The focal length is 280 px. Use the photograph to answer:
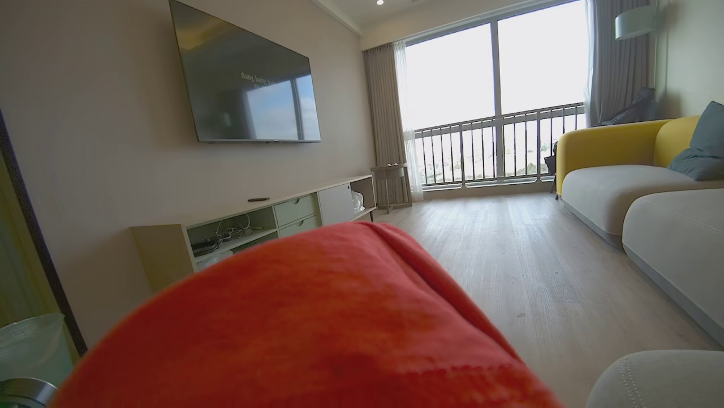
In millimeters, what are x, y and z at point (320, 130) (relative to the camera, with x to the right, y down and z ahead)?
(-379, -680, 2626)

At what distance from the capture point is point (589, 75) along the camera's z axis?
259.5 centimetres

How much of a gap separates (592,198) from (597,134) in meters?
0.802

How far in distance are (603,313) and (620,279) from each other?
0.295 meters

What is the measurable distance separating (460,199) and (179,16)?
2.937 m

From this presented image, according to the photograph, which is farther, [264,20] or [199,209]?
[264,20]

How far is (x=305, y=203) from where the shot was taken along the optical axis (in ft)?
6.058

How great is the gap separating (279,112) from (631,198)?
2108 mm

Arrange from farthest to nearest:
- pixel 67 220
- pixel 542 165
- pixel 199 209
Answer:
pixel 542 165, pixel 199 209, pixel 67 220

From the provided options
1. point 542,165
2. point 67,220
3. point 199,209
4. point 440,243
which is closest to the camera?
point 67,220

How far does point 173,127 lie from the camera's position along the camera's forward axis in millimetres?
1467

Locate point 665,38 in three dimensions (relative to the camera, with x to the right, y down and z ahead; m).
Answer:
(2.402, -1.295, 2.058)

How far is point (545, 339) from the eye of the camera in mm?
893

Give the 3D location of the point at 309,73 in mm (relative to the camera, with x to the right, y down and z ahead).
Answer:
(-445, -1112, 2404)

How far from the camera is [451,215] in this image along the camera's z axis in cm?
262.2

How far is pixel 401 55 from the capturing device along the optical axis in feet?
10.999

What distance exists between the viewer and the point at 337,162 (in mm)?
2837

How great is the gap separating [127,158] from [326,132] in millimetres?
1685

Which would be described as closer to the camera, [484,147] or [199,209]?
[199,209]

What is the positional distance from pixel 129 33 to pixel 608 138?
3.027m

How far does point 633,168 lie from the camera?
1.705 metres

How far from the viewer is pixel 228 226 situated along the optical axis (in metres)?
1.543

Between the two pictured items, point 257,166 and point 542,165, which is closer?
point 257,166
